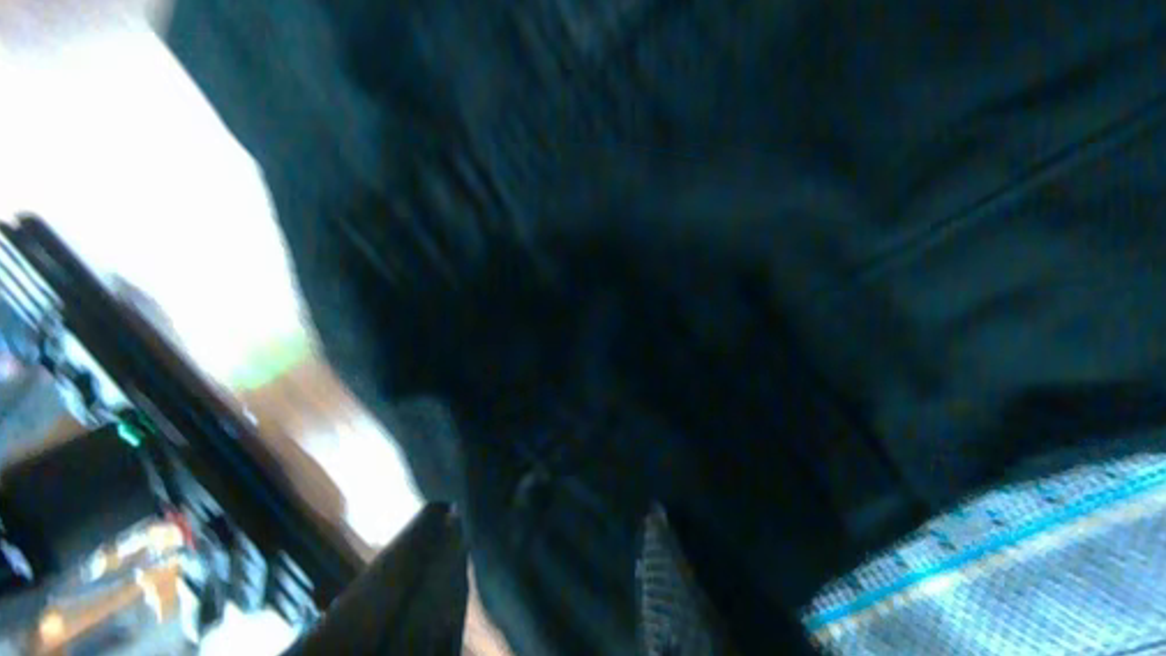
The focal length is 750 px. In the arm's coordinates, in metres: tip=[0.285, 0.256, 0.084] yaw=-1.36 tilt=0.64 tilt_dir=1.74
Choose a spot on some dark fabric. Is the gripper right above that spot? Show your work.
Dark fabric: at (774, 146)
Spot straight below the gripper: (784, 312)
Error right in the image ~ -0.006 m
Error up in the image ~ 0.033 m
Image right, in the arm's axes = (cos(yaw), sin(yaw)) = (cos(-1.36), sin(-1.36)) = (0.209, -0.978)
Image up, in the arm's axes = (-sin(yaw), cos(yaw)) = (0.978, 0.209)
Move = error right * image right + error up * image up = -0.006 * (0.209, -0.978) + 0.033 * (0.978, 0.209) = (0.031, 0.013) m
Goal = tip + move = (0.285, 0.256) + (0.031, 0.013) = (0.316, 0.269) m
Distance to move = sqrt(0.031**2 + 0.013**2) = 0.034 m
Lined up (within 0.02 m)? 0.034 >= 0.02, so no
